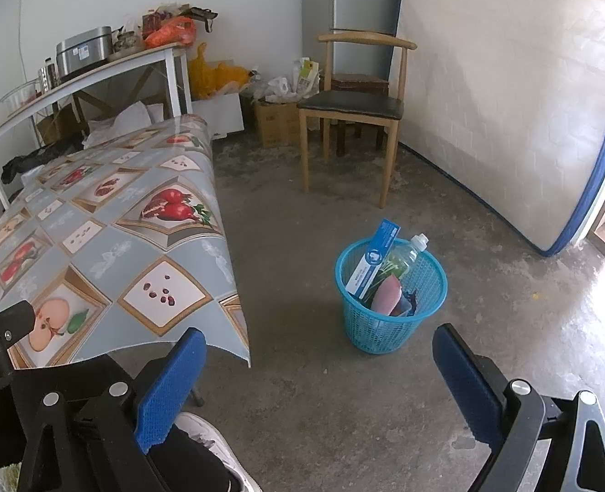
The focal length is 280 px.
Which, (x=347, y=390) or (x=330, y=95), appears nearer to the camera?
(x=347, y=390)

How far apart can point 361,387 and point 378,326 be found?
0.180 m

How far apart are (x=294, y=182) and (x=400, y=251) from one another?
82.1 cm

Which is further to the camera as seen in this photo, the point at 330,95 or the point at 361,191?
the point at 361,191

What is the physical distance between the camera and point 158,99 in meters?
1.463

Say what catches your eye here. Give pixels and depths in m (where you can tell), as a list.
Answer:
- wooden chair (352, 106): 0.974 m
- mattress (526, 101): 0.790 m
- blue mesh trash basket (389, 322)
- plastic bottle (405, 257): 0.620 m

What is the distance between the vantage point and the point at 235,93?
1.716 metres

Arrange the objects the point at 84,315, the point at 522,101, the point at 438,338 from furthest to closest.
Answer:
the point at 522,101
the point at 84,315
the point at 438,338

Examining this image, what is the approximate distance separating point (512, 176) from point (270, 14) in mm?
2120

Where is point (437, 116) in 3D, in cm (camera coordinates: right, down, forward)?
(75.3, -74.1, 133.8)

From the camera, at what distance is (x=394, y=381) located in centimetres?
60.3

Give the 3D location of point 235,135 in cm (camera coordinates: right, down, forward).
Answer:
(-49.7, -80.9, 191.6)

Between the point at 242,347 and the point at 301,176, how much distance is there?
1239 mm

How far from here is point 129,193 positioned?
1.203 ft

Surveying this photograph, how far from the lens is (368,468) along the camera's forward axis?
1.468 feet

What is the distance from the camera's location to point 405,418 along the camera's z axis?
0.527 m

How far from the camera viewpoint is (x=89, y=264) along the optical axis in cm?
25.1

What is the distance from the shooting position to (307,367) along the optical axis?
64.8 cm
